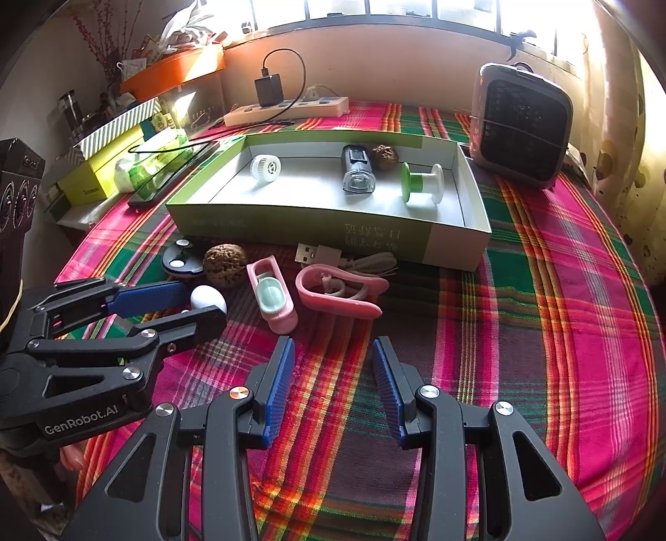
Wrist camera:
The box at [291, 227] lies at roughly 0.16 metres from the camera.
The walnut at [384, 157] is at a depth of 0.22 metres.
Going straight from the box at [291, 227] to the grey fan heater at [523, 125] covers 0.25 metres.
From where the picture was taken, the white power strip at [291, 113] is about 0.39 metres away.
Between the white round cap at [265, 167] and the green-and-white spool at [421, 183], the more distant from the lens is the white round cap.
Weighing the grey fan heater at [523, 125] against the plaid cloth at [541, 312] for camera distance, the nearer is the plaid cloth.
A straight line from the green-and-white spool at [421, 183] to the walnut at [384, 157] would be 0.06 metres long.
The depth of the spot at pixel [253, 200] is 0.22 metres.
